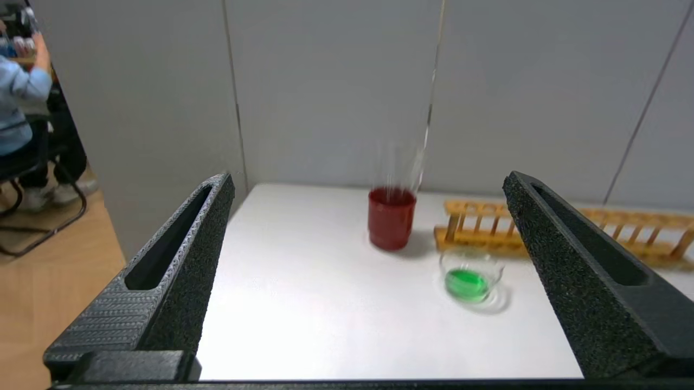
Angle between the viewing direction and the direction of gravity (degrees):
60
